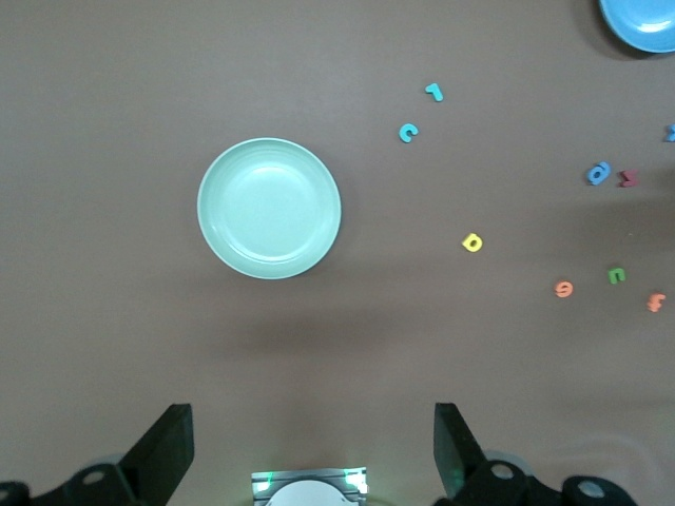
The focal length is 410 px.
How far does the surface at (253, 132) lie from the point of view of this shot?
[A] 28 cm
[B] 57 cm
[C] 40 cm
[B]
The surface at (505, 405) is less than 46 cm from camera, true?
[A] Yes
[B] No
[B]
Could you estimate how far the surface at (597, 135) is from the camera?
[A] 60 cm
[B] 42 cm
[A]
Quick one: depth of the surface at (150, 116)?
[A] 170 cm
[B] 56 cm
[C] 97 cm
[B]
Next, the distance between the surface at (505, 405) and the surface at (377, 20).
[A] 111 cm
[B] 63 cm
[B]
Would you say the surface at (538, 344) sits under 30 cm away from the camera?
[A] No
[B] Yes
[A]
